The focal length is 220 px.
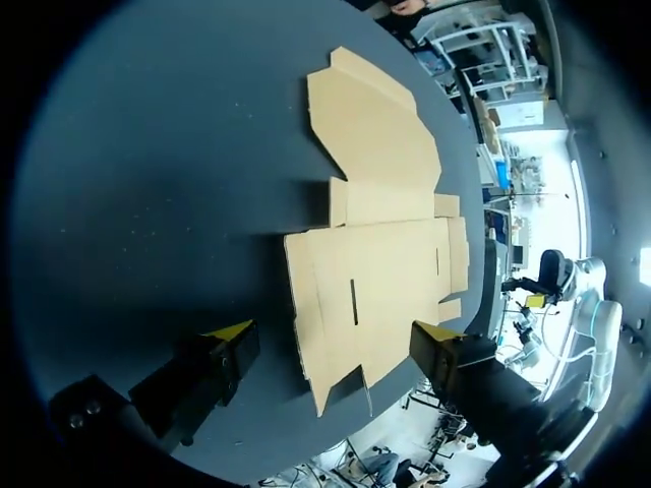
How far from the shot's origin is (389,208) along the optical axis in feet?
0.73

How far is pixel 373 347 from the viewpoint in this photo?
21.1 cm

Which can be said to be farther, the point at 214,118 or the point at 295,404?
the point at 295,404

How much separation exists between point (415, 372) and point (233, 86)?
41.8 cm

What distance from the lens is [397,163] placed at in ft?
0.78

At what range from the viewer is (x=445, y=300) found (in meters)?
0.34

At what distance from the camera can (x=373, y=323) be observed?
209mm

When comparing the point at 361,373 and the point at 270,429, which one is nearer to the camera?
the point at 270,429

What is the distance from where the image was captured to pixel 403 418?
180.5 cm

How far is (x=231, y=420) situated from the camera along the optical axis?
110 mm

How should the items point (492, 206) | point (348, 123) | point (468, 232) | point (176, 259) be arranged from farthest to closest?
point (492, 206) > point (468, 232) > point (348, 123) > point (176, 259)

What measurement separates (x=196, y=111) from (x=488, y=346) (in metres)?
0.21

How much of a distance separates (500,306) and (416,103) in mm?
1784

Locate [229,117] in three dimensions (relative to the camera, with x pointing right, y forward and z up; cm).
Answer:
(-7.2, 11.3, 9.2)

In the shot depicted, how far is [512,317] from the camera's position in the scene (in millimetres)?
2874

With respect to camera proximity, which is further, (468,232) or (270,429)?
(468,232)

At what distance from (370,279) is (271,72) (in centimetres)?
21.3

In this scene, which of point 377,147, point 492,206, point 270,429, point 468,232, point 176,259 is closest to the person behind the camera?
point 176,259

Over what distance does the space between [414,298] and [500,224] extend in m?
4.11

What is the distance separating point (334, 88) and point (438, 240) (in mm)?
263

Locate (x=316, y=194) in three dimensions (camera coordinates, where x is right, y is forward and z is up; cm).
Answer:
(-1.4, 16.3, 4.4)

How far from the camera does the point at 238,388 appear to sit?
11.8cm

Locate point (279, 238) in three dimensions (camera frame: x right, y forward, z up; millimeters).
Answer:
(-38, 143, 9)
